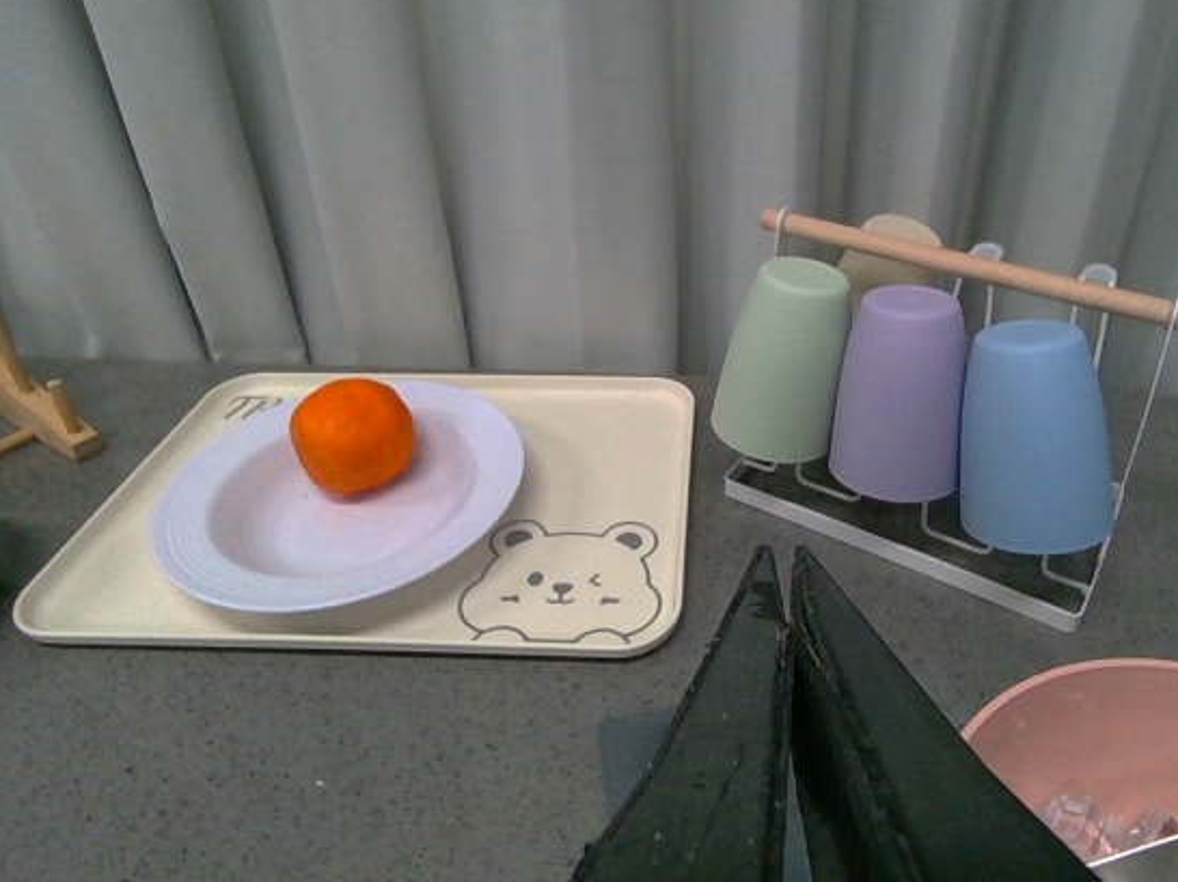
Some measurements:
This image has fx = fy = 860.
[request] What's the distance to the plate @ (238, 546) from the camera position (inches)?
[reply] ~20.5 inches
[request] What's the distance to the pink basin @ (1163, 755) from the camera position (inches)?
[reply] ~13.4 inches
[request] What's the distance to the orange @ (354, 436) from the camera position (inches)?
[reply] ~21.5 inches
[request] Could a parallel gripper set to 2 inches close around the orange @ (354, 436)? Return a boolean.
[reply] false
